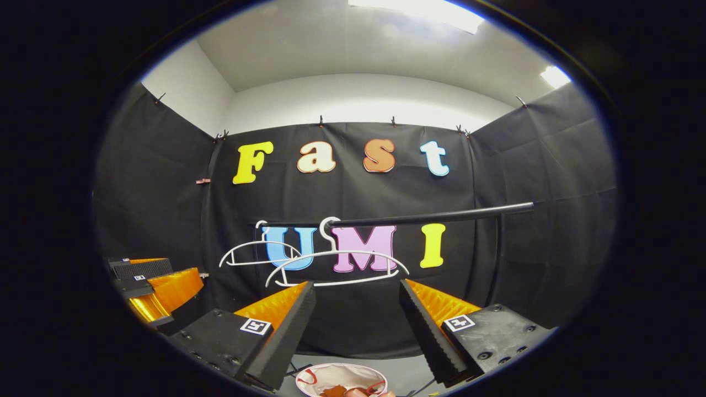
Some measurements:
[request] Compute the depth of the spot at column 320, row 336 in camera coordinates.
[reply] 31.8 in
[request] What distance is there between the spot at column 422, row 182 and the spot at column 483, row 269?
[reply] 31.2 in
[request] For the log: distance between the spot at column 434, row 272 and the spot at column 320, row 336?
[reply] 34.0 in
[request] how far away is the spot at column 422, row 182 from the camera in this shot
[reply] 41.4 in
